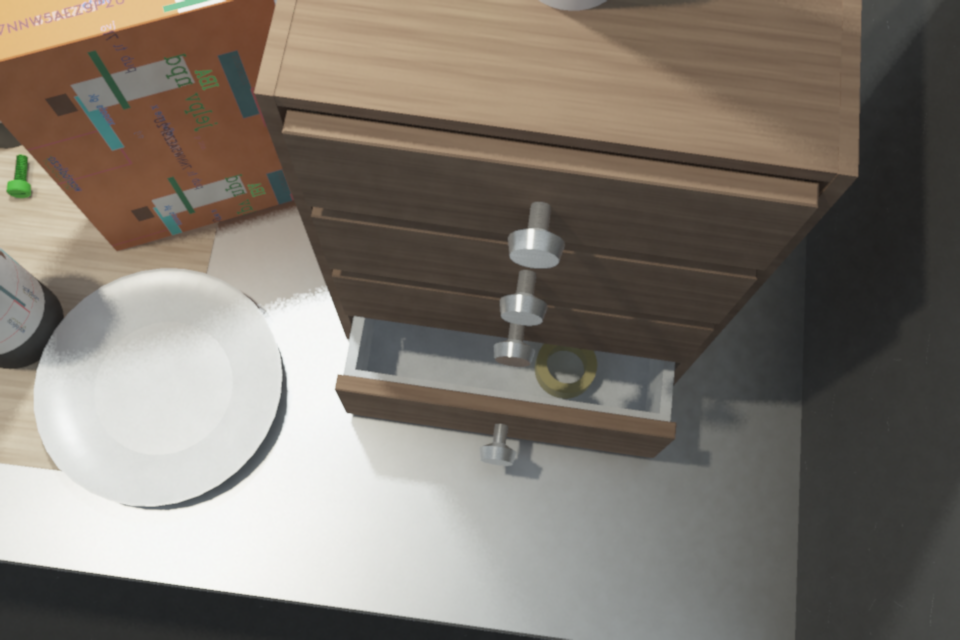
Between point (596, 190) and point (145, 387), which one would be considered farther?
point (145, 387)

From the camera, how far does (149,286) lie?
0.781 meters

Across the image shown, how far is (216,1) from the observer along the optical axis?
22.29 inches

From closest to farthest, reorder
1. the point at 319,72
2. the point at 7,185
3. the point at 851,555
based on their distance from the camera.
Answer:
the point at 319,72, the point at 851,555, the point at 7,185

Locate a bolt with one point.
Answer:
(19, 180)

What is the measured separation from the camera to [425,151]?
0.435m

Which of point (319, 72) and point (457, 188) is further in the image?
point (457, 188)

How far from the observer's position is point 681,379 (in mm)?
784

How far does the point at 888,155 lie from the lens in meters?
0.667

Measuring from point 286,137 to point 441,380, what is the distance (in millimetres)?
358

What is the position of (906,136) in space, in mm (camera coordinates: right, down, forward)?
(286, -123, 640)

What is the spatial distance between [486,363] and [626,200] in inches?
13.37

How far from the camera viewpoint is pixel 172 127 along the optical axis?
2.187ft

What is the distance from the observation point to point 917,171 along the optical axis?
61.5 centimetres

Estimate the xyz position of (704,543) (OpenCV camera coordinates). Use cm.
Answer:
(17.5, 17.4, 74.3)

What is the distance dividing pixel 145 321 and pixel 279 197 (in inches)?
5.92

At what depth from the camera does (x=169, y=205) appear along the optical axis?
763 millimetres

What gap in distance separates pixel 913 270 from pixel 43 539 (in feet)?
2.140
